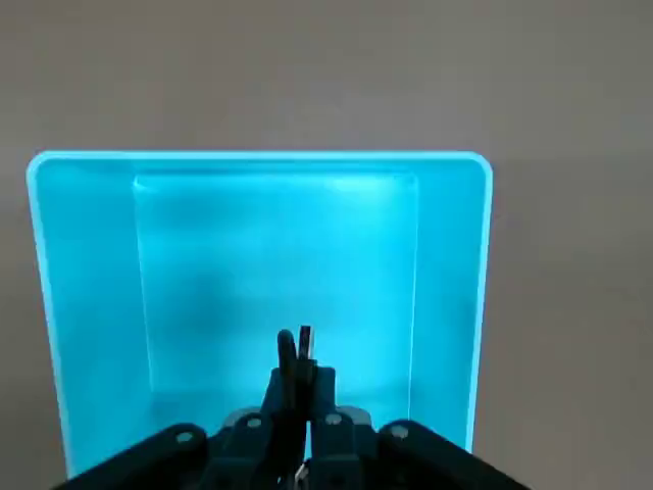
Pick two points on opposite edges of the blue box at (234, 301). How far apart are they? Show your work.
Actual span ≈ 24.0 cm
Edges: (46, 314), (483, 286)
Span in pixels = √((483 − 46)² + (314 − 286)²) = 438 px
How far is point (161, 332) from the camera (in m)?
0.315
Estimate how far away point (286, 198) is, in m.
0.303
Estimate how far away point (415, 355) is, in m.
0.324
